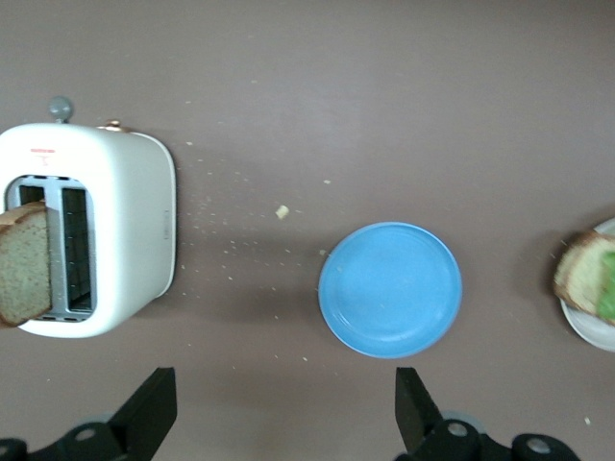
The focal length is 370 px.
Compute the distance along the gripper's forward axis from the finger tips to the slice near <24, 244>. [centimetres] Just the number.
18.3

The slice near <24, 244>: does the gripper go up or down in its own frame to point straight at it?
up

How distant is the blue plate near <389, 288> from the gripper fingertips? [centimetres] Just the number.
39.8

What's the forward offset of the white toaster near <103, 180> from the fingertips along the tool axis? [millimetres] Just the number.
206

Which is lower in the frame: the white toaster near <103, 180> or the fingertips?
the fingertips

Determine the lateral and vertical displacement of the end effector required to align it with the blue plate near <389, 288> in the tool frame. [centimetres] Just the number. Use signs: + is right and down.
12.4, 4.9

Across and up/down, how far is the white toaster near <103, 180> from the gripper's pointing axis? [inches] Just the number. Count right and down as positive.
-7.6, -3.9

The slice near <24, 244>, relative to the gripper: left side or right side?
left

